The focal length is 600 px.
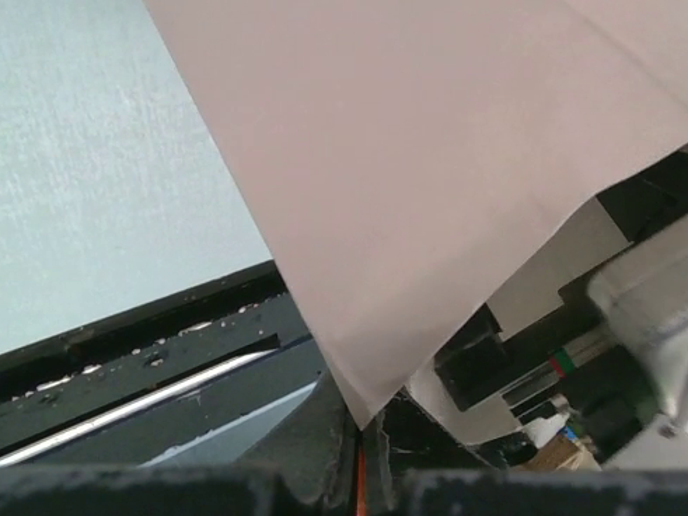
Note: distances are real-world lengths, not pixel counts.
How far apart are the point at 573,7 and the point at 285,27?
0.181 feet

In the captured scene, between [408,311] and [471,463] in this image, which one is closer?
[471,463]

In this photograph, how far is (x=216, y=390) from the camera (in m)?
0.482

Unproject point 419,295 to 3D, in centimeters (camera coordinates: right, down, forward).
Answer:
(1.3, 0.7, 10.5)

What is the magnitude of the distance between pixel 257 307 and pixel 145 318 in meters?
0.086

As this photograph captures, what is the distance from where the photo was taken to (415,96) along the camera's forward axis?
11.3cm

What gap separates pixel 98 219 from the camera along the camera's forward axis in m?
0.351

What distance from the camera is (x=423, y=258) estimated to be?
10.6 cm

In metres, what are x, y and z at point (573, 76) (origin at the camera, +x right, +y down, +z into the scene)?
(0.042, -0.033, 0.108)

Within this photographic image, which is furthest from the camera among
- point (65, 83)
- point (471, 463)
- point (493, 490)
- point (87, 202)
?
point (87, 202)

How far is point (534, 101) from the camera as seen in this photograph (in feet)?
0.356

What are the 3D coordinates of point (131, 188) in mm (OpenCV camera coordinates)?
(-122, -39, 352)

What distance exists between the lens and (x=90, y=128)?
32.0cm

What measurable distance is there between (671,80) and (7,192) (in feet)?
1.018

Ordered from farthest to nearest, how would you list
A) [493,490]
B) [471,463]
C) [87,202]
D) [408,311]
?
1. [87,202]
2. [408,311]
3. [471,463]
4. [493,490]

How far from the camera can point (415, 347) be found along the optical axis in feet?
0.340

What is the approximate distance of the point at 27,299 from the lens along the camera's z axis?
35.2 centimetres

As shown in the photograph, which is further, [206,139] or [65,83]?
[206,139]

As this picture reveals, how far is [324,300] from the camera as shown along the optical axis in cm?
10.6

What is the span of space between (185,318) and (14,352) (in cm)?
10.8

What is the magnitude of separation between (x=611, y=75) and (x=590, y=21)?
11mm

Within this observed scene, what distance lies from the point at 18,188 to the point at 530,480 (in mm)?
338

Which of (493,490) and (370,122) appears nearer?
(493,490)
